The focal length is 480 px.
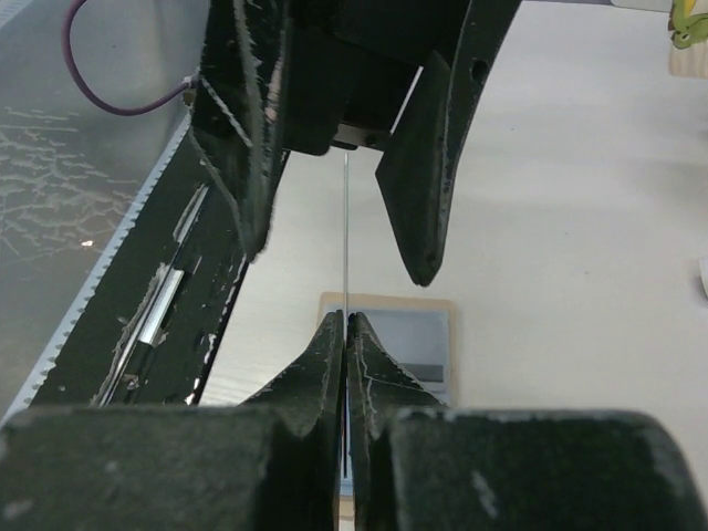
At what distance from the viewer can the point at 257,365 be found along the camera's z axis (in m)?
0.352

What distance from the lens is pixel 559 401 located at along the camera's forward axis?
0.331 meters

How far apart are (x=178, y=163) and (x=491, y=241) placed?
0.314m

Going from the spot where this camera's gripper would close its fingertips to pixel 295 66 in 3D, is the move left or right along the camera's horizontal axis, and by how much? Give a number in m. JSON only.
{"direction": "left", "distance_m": 0.020}

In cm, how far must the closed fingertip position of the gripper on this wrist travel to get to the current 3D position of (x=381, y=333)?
21.4

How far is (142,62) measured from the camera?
23.46 inches

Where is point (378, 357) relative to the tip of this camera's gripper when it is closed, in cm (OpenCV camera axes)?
(0.8, 0.3, -4.7)

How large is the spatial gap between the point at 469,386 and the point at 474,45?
0.780 ft

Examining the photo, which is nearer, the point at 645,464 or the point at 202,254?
the point at 645,464

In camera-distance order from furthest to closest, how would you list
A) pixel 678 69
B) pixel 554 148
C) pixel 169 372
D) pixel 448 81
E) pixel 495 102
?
pixel 495 102 > pixel 554 148 > pixel 678 69 > pixel 169 372 > pixel 448 81

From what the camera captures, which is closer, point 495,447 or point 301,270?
point 495,447

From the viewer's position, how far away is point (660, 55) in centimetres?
58.8

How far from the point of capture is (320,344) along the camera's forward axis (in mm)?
114

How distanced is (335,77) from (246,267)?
0.243m

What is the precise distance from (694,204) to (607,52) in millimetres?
258

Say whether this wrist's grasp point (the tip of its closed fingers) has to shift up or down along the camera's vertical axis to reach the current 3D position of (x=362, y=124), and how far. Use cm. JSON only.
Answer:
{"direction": "up", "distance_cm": 8.2}

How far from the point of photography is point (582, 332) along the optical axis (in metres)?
0.363

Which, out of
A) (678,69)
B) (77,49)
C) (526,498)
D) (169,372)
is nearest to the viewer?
(526,498)

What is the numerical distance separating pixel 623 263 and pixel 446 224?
0.993 ft

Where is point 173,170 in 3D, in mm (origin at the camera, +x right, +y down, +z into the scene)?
(-180, -94, 474)

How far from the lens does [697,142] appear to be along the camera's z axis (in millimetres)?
491

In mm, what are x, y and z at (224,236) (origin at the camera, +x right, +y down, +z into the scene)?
(-116, -26, 426)

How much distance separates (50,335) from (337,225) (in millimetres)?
248

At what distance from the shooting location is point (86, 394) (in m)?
0.338

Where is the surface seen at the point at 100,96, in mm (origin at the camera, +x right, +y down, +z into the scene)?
(-296, -197, 553)

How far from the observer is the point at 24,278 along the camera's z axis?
1.313 feet
